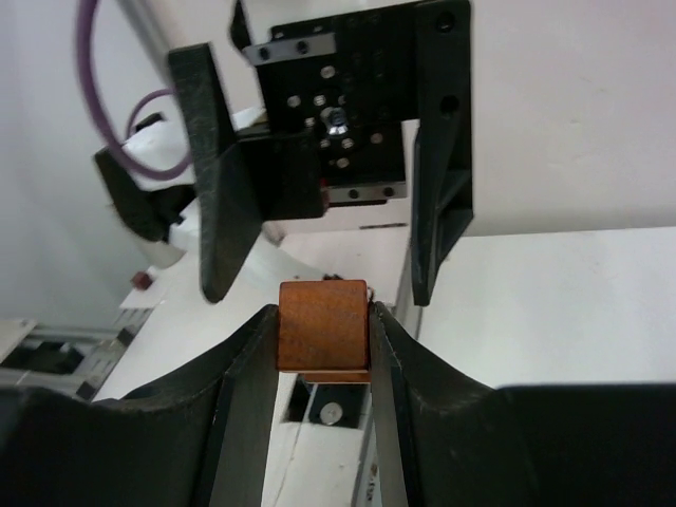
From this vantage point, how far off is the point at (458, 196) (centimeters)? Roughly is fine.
21 centimeters
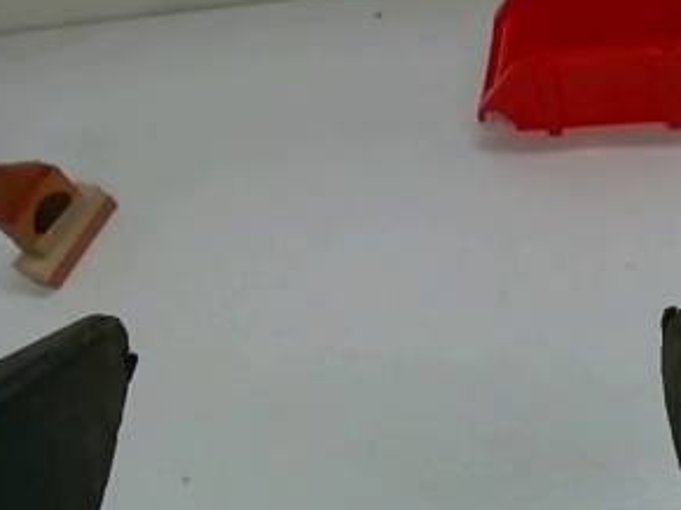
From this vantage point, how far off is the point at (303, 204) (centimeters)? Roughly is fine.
74 centimeters
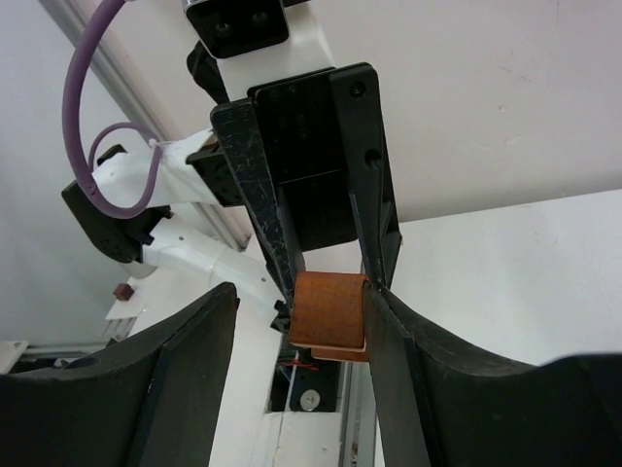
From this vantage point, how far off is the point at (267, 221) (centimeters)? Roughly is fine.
19 centimeters
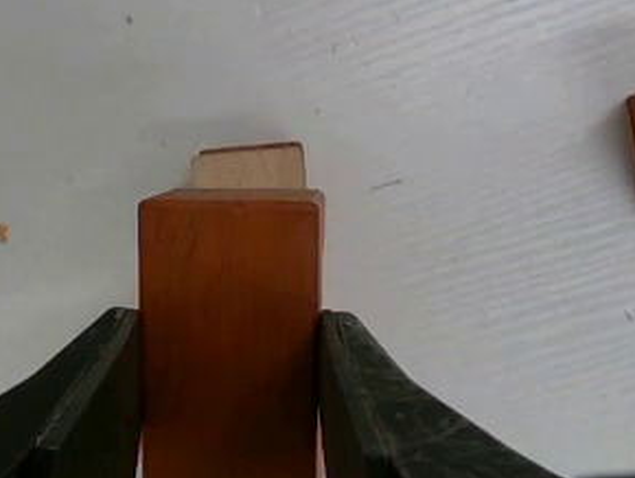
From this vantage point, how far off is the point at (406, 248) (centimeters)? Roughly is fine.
26 centimeters
